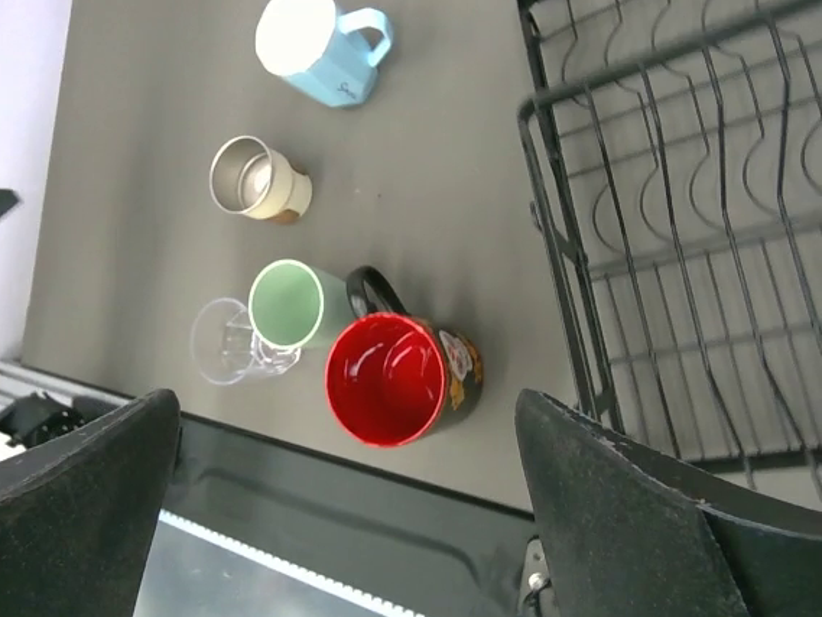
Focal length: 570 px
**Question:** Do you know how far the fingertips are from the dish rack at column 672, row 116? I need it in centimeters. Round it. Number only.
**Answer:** 42

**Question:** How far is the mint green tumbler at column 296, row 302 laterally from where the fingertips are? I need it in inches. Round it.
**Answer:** left by 2

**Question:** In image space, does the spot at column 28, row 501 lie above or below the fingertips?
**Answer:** Below.

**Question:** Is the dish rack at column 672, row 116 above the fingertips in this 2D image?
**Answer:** Yes.

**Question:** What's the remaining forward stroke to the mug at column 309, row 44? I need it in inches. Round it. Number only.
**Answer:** 16

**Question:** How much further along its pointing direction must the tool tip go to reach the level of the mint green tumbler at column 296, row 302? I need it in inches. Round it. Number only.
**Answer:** 12

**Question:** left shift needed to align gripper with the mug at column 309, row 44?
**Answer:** Yes.

